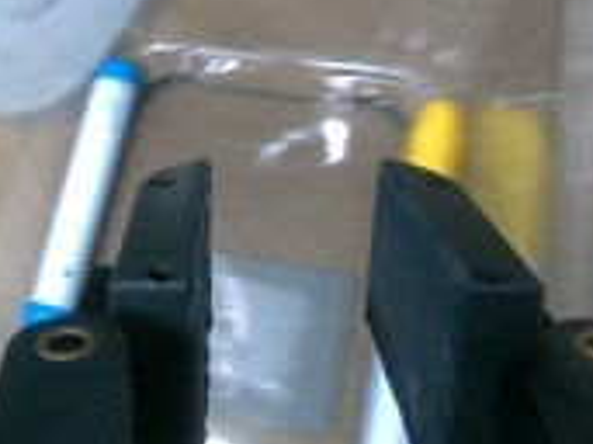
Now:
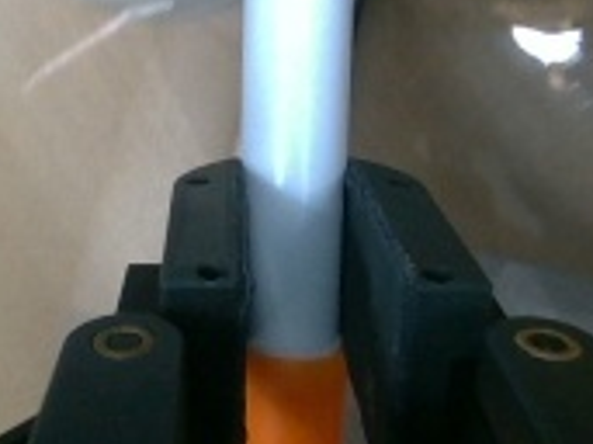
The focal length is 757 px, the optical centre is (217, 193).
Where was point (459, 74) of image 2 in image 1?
[187, 154]
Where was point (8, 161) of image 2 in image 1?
out of view
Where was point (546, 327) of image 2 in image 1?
on the gripper
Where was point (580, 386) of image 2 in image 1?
on the gripper
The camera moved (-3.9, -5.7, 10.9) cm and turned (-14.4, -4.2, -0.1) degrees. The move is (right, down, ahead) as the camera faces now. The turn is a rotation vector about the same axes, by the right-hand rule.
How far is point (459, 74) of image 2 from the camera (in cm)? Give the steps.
In image 1: (187, 154)
Lens distortion: small
Corrected for the turn = (187, 154) rotated by (14.4, 4.2, 0.1) degrees = (243, -44)
Disparity in x = 243 - 459 = -216 px
Pixels from centre = 243 - 217 = 26 px
Depth = (focal length · move right - pixels from centre · move ahead) / disparity = (757 · (-3.9) - 26 · 10.9) / (-216) = (-2952.3 - 283.4) / (-216) = -3235.7 / (-216) = 15.0 cm
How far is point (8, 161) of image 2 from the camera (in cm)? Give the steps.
In image 1: out of view, so can't triangulate
Depth by eye ≈ 17.7 cm
